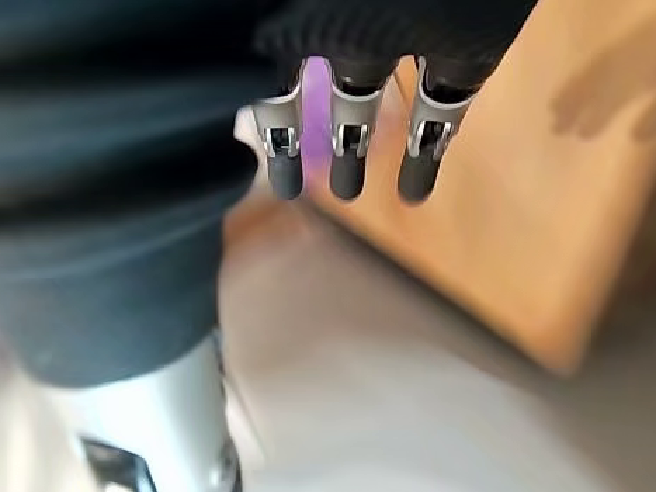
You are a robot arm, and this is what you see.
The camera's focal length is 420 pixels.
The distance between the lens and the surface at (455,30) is 0.074 m.
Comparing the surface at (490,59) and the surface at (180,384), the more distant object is the surface at (180,384).
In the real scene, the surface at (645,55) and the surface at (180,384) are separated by 0.277 m, point to point.
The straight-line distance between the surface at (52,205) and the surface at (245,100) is 0.032 m.
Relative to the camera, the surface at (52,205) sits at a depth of 0.060 m.
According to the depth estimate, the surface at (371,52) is 0.077 m from the camera.
